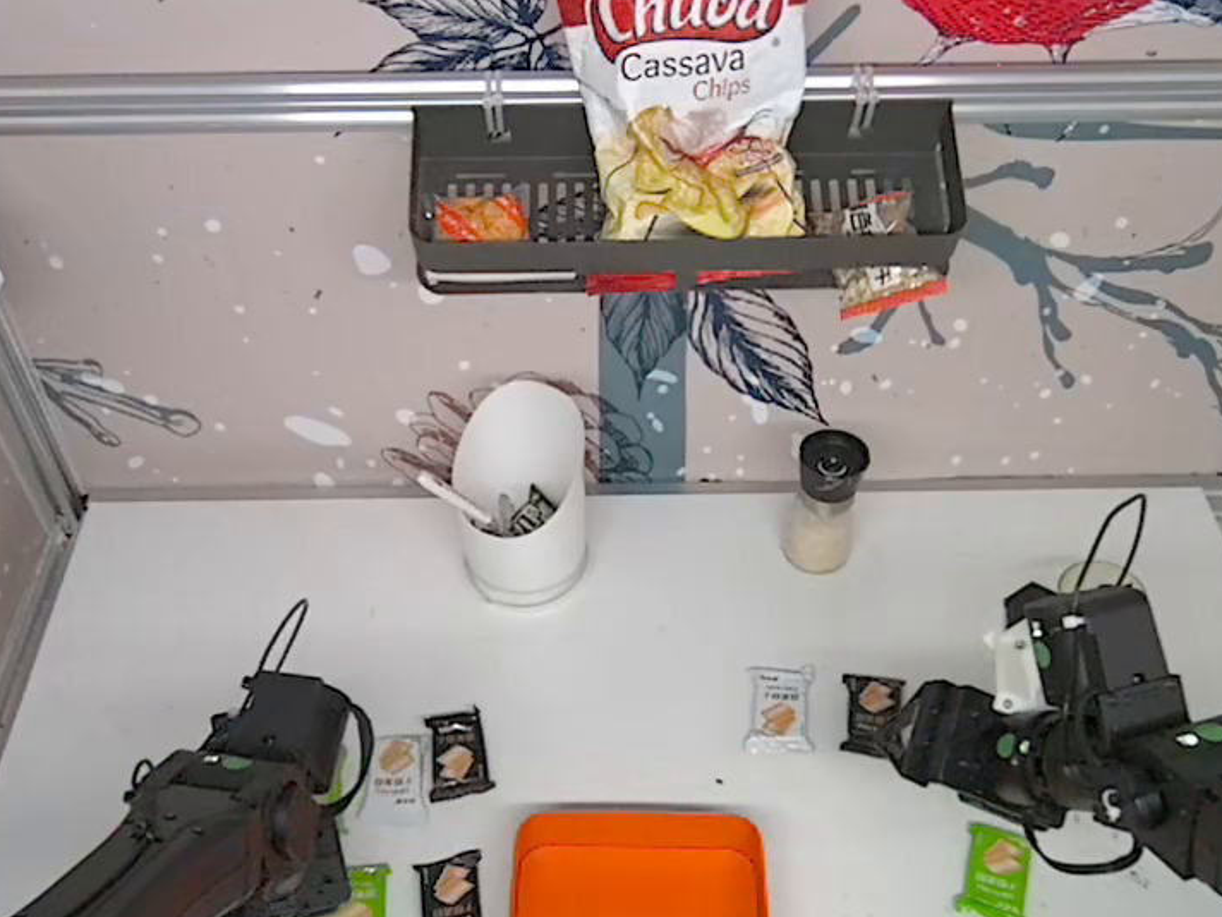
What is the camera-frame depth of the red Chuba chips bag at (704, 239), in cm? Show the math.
Physical size: about 14.6 cm
Edges: (603, 239), (805, 239)
Size in the image = 805 - 603 = 202 px
Focal length: about 1250 px
Distance from the camera = focal length * physical size / size in the image = 1250 * 14.6 / 202 = 90.3 cm
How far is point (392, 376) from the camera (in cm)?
119.2
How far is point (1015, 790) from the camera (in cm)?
74.7
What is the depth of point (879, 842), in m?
0.979
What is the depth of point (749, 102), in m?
0.862
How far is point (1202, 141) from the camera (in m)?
1.015
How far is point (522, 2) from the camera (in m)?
0.929
